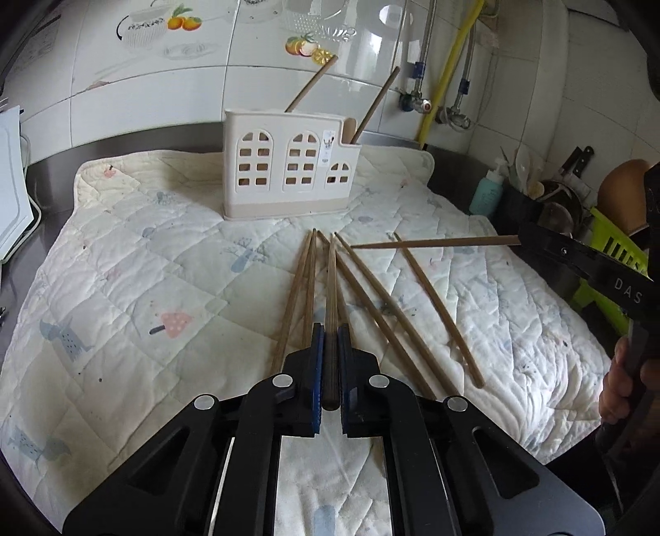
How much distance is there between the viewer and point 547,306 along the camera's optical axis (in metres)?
0.282

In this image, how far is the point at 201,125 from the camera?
34.7 centimetres

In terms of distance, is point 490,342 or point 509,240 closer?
point 509,240

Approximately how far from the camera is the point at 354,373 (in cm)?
8.4

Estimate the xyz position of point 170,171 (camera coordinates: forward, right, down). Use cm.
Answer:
(35.7, -28.3, -16.6)

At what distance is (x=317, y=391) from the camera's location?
76 millimetres

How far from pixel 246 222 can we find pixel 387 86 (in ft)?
0.820

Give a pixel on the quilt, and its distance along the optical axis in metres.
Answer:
[124,256], 0.218 metres

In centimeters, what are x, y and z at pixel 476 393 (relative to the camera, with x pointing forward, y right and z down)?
(16.8, 12.0, 10.5)

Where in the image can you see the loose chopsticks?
(403, 317)

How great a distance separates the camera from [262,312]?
0.206m

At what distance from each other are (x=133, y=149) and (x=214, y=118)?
0.162 metres

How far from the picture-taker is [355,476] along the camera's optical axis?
112mm

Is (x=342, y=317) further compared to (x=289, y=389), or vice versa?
(x=342, y=317)

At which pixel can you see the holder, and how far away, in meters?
[289,169], 0.306 meters

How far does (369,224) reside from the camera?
370 mm

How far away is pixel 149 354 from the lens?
0.146 metres

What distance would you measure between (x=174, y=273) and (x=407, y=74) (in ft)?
1.921

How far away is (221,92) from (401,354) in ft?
1.577

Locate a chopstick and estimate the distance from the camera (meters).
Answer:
[330,297], 0.228 meters

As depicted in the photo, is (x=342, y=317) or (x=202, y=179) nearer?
(x=342, y=317)
